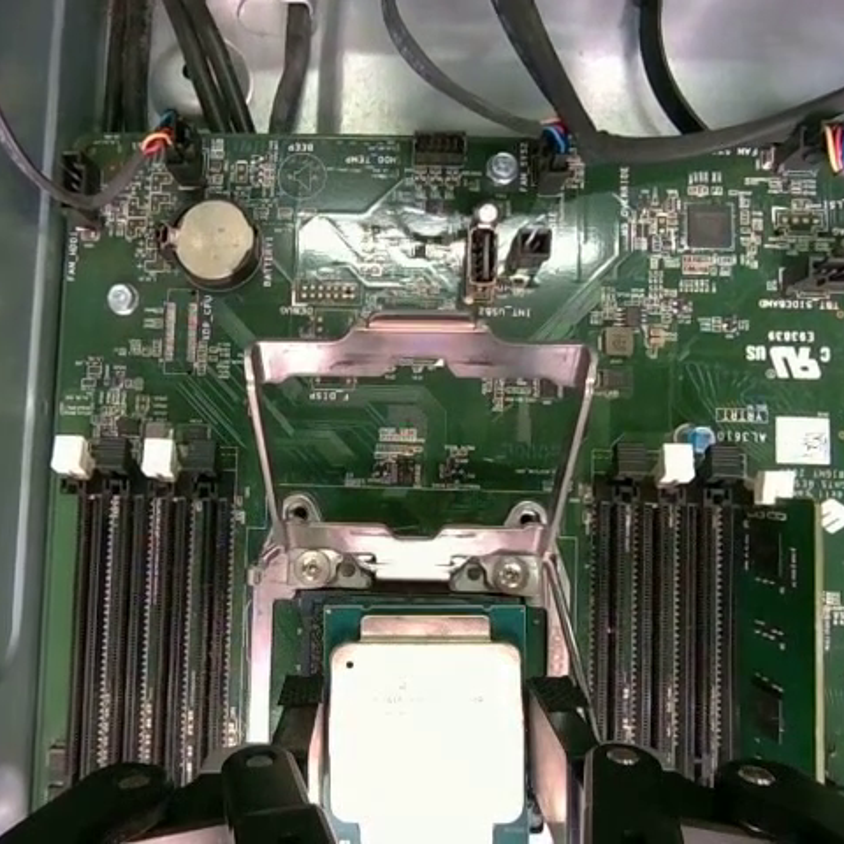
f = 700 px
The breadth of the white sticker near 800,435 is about 1.3 cm.
